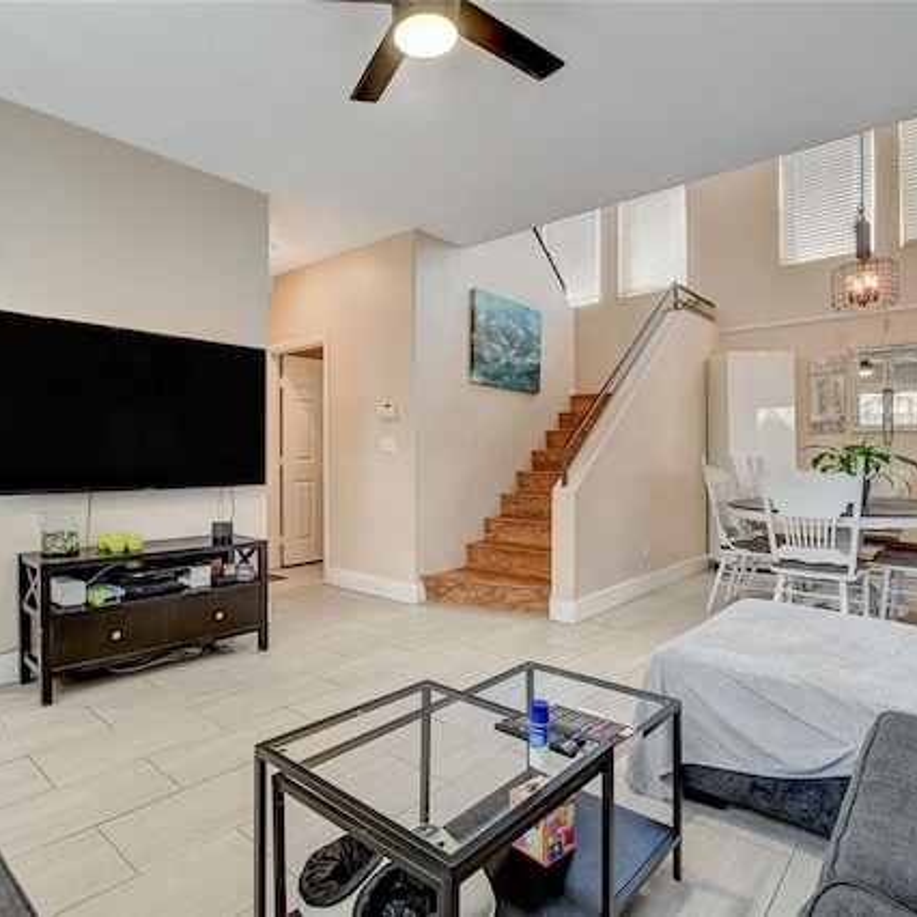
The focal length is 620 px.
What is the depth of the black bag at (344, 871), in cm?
133.4
